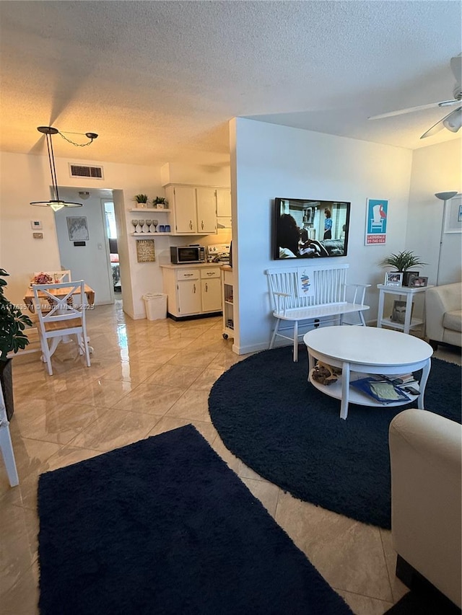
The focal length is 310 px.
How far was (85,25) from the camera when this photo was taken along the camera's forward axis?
1766 millimetres

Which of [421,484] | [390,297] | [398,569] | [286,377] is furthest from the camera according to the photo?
[390,297]

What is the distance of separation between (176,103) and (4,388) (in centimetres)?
272

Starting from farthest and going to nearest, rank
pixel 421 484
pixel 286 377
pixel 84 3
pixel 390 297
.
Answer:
pixel 390 297 → pixel 286 377 → pixel 84 3 → pixel 421 484

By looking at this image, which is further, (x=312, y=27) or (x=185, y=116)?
(x=185, y=116)

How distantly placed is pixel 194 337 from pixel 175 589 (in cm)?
322

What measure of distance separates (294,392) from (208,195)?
12.6ft

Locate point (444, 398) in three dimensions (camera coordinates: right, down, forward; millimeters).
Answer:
(1706, 727, 2494)

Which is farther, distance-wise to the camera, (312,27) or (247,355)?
(247,355)

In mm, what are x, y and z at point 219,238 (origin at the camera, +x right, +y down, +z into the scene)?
(-225, -1308, 5887)

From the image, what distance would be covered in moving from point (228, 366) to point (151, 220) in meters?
3.17

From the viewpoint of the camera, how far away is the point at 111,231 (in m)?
7.85

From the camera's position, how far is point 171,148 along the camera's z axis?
4.13m

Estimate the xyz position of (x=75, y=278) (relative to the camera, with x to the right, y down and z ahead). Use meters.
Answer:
(-3.15, -0.59, 6.32)

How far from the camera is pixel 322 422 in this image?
7.26 ft

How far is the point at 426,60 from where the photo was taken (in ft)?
7.35

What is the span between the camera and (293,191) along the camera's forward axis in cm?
367

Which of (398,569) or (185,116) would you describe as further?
(185,116)

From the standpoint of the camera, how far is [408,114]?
3.20 meters

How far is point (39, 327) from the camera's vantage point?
327 cm

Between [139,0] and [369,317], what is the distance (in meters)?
4.41

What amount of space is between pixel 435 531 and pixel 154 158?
5.07 m

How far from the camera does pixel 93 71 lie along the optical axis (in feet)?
7.38
